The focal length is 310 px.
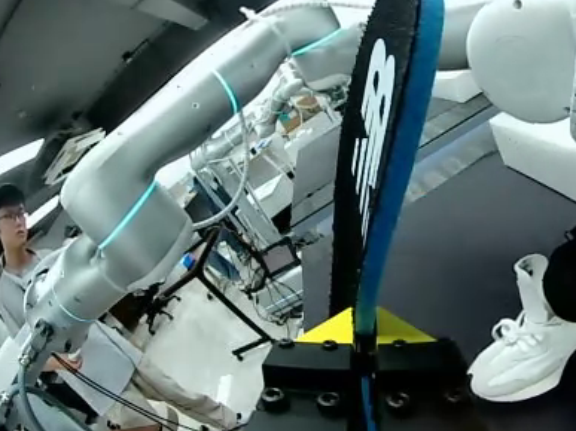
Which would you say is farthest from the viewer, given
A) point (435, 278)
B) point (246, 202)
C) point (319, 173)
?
point (246, 202)

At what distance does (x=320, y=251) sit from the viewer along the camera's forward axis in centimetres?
100.0

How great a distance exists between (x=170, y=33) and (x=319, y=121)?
2849 mm

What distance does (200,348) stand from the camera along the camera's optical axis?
2674mm

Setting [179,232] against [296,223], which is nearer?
[179,232]

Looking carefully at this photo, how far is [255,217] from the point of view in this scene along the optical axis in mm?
2260

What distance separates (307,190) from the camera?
1.598 meters

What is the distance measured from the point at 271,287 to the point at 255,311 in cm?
61.4

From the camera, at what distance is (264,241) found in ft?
7.512

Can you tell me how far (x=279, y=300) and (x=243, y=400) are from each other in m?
0.736

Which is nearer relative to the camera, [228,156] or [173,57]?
[228,156]

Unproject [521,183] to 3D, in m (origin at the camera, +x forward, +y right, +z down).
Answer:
(0.594, 0.553, -0.072)

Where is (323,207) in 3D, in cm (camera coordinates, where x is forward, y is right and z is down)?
(128.7, 14.7, -3.4)

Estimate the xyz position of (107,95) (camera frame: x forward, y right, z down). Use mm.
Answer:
(4531, -3281, -1928)

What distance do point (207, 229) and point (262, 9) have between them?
3.529 m

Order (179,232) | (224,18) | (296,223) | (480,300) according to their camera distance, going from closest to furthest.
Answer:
(179,232), (480,300), (296,223), (224,18)

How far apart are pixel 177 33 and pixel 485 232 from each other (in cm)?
508.3

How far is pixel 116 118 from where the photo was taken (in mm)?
4711

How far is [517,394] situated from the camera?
0.261 meters

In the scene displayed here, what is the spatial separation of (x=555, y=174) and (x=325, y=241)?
28.57 inches

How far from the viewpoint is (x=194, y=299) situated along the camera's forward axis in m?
3.708

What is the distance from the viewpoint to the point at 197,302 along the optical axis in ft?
11.822
